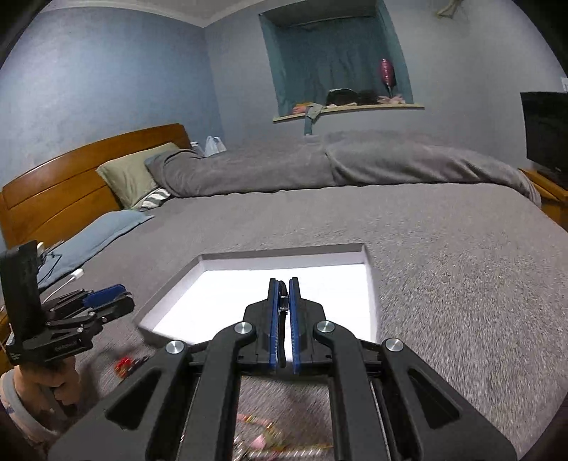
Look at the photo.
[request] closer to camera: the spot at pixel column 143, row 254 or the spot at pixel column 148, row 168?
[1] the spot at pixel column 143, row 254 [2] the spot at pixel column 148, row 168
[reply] [1]
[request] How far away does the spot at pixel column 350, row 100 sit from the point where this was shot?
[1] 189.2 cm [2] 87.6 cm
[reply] [1]
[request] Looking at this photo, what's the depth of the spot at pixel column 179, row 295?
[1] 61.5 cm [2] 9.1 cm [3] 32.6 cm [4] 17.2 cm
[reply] [3]
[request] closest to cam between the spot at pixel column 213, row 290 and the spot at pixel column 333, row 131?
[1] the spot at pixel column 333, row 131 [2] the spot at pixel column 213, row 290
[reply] [2]
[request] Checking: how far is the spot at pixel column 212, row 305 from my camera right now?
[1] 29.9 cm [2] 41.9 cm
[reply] [1]
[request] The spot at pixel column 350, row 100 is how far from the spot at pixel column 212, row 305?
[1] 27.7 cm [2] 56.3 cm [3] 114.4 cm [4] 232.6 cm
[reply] [4]
